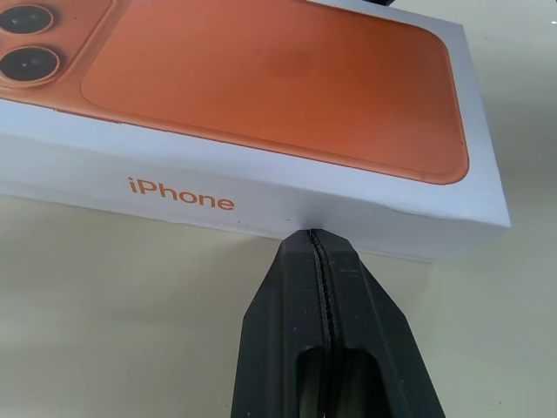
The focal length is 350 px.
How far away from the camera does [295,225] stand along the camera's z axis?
0.329ft

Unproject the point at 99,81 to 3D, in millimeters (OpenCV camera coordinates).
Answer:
(-49, -35, 92)

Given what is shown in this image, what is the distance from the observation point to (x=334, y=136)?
0.308 feet

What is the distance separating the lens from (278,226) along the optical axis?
103 millimetres

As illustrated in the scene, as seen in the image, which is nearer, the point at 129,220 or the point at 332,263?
the point at 332,263

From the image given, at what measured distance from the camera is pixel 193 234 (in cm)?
11.3

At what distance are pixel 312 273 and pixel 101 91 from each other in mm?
73

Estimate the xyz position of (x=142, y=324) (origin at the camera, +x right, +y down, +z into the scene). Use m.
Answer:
(-0.039, 0.033, 0.098)

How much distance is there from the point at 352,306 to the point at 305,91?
6.5 centimetres

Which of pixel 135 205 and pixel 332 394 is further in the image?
pixel 135 205

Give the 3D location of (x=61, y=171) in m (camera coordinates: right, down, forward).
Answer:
(-0.060, -0.011, 0.093)

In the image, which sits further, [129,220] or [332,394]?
[129,220]

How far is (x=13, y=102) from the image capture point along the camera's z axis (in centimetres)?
8.5

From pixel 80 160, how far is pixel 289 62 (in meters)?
0.066

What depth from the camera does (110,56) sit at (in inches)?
3.80

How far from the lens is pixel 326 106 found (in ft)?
0.325

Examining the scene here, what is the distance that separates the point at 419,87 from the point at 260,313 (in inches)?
3.57

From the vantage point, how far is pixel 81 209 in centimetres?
11.3

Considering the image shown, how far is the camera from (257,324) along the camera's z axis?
6.3 cm

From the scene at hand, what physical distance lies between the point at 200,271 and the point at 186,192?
28mm

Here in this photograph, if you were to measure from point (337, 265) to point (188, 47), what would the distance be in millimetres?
78
